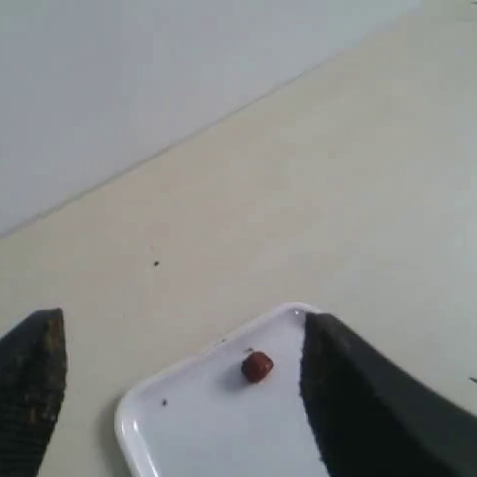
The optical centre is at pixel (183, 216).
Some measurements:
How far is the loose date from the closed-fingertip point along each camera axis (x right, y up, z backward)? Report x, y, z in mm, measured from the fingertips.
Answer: (55, -84, -259)
